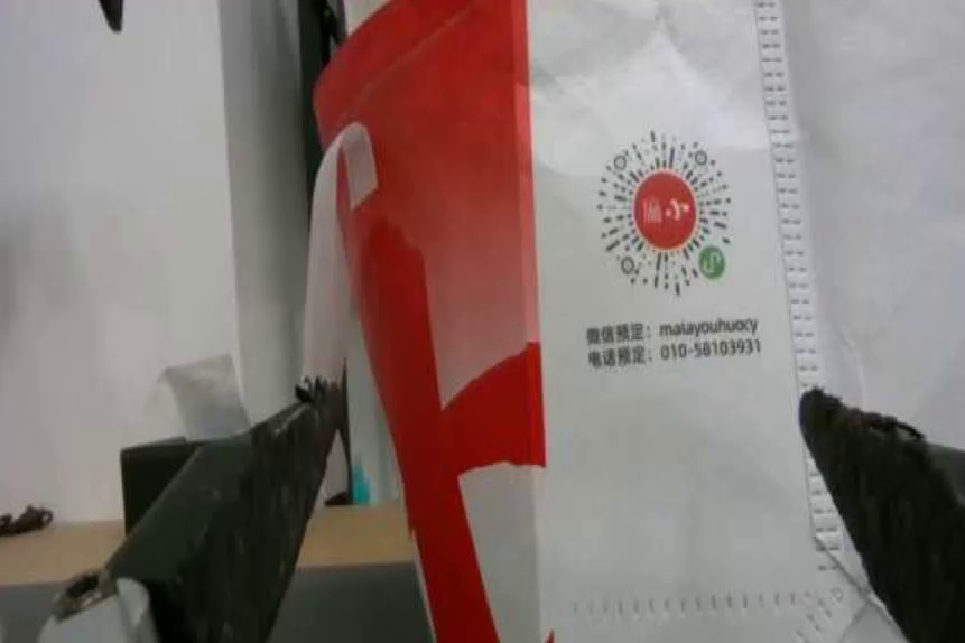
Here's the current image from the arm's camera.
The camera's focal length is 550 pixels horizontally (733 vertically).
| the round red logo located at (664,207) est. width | 2.3 cm |
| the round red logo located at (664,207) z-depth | 19.5 cm |
